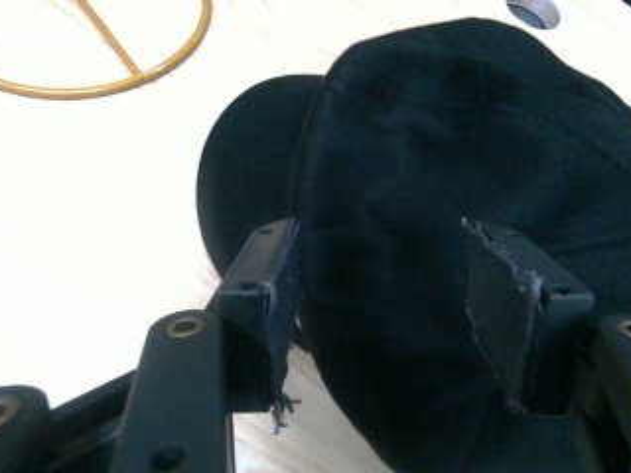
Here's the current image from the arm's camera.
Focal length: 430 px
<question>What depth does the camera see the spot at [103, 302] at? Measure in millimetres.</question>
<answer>203 mm.</answer>
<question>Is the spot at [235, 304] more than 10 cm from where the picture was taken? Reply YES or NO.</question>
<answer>NO.</answer>
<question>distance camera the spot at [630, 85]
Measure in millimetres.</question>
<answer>336 mm.</answer>
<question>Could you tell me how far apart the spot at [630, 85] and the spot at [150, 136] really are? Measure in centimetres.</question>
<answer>36.9 cm.</answer>
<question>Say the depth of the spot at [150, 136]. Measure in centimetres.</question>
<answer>24.1 cm.</answer>
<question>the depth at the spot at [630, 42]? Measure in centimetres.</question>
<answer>35.8 cm.</answer>
